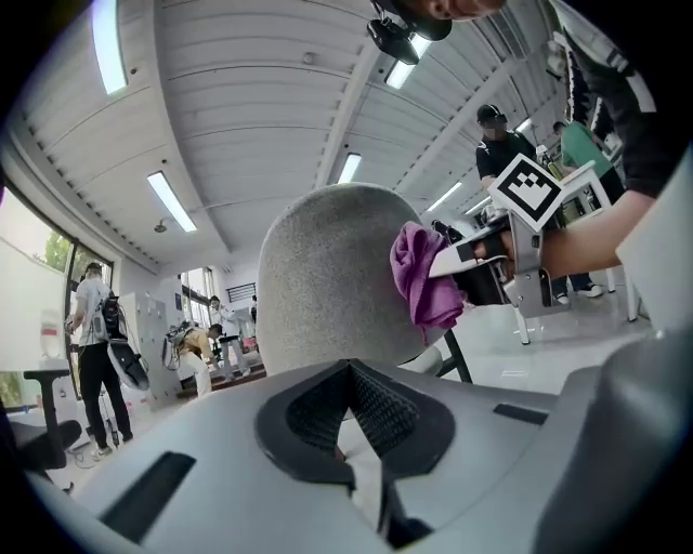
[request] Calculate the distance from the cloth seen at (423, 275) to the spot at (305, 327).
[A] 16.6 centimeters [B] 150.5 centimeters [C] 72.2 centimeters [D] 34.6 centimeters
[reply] [A] 16.6 centimeters
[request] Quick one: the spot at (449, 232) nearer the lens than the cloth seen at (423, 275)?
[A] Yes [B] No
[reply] [B] No
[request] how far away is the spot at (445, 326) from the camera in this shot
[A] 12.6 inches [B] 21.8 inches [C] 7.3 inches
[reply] [C] 7.3 inches
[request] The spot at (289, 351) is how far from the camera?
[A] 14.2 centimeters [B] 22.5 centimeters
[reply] [B] 22.5 centimeters
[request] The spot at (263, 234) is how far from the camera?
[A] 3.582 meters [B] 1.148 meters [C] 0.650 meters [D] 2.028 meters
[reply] [A] 3.582 meters
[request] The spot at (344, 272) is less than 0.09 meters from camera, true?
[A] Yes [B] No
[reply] [B] No
